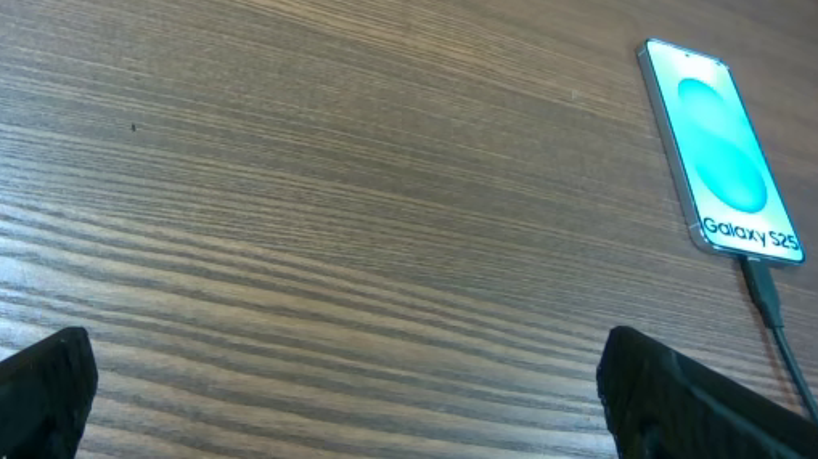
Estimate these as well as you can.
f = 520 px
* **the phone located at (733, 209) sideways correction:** 8.2 inches right
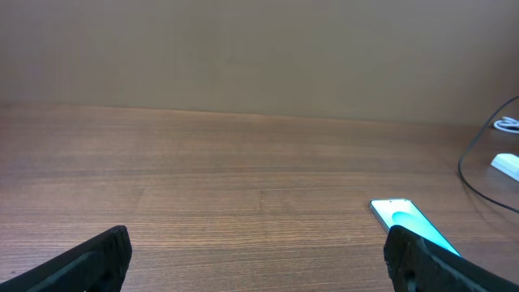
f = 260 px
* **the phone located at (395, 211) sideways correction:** 7.6 inches right
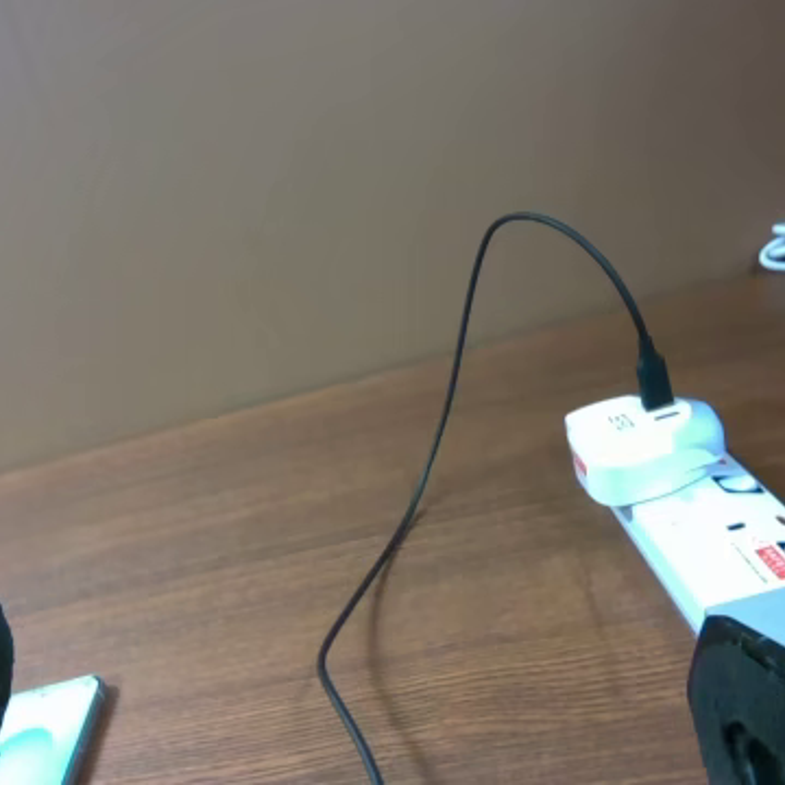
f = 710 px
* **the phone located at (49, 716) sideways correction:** 6.1 inches left
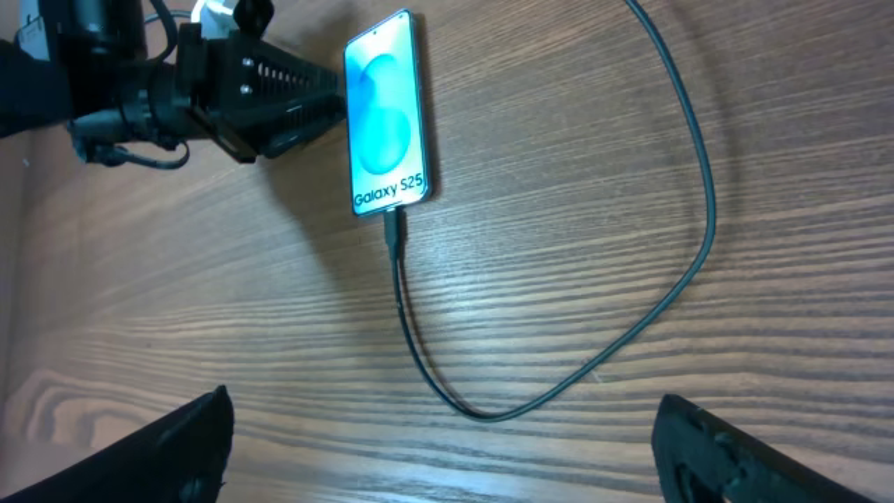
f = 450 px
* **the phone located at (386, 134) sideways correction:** 1.7 inches left
